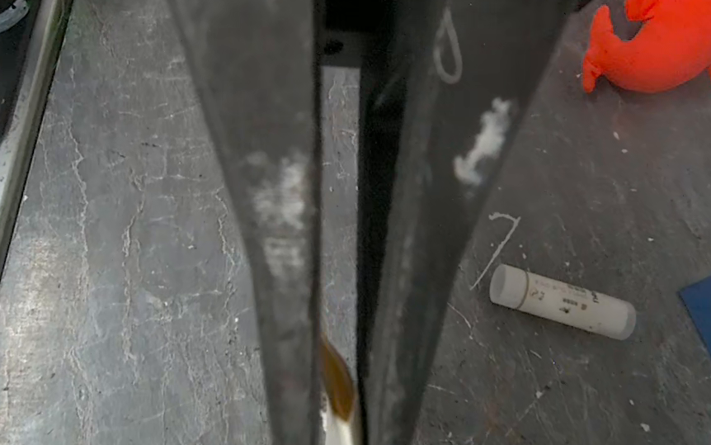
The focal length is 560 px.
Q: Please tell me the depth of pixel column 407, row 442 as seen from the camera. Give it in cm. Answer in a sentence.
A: Pixel column 407, row 442 lies at roughly 8.8 cm from the camera.
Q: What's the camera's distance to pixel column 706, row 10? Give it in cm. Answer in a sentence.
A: The estimated depth of pixel column 706, row 10 from the camera is 44.2 cm.
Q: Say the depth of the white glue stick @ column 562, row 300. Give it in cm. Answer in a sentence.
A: The white glue stick @ column 562, row 300 lies at roughly 36.7 cm from the camera.
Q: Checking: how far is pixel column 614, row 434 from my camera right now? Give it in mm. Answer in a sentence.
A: From the viewpoint of this photo, pixel column 614, row 434 is 368 mm away.
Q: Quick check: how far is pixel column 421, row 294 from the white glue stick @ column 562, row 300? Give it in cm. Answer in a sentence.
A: The distance of pixel column 421, row 294 from the white glue stick @ column 562, row 300 is about 31.5 cm.
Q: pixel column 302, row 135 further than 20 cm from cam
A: No.
